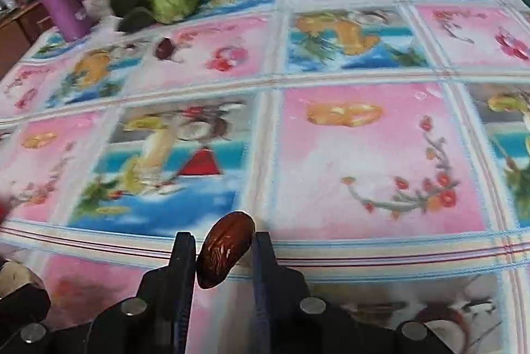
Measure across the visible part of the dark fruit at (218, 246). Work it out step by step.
Actual size ≈ 1.5 cm
Edges: (206, 236), (237, 261)
Size in pixels = √((237 - 206)² + (261 - 236)²) = 40 px
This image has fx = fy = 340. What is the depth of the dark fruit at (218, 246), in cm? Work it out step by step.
Depth = focal length · actual size / size in pixels = 340 · 1.5 / 40 = 12.8 cm
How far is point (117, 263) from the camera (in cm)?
18.8
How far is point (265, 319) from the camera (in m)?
0.08
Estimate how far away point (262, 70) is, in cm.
28.3
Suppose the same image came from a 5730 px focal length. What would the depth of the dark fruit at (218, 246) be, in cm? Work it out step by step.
Depth = focal length · actual size / size in pixels = 5730 · 1.5 / 40 = 214.9 cm
